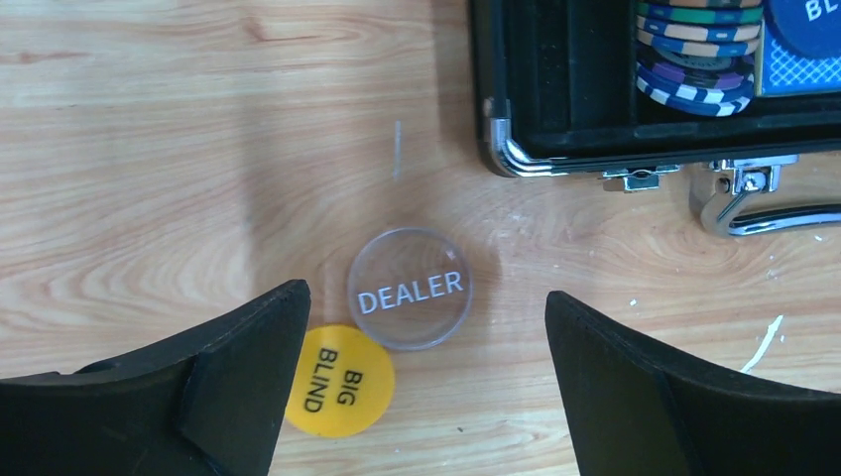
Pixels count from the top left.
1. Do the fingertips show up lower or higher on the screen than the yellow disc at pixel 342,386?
higher
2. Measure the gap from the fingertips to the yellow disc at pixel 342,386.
about 5.9 cm
